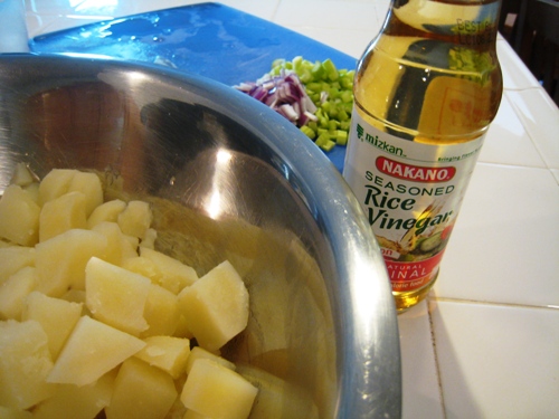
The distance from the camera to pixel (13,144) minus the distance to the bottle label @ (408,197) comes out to 7.3 cm.
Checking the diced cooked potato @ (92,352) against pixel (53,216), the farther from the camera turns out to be pixel (53,216).
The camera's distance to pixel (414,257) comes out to 31.2 cm.
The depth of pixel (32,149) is 36.6 cm.
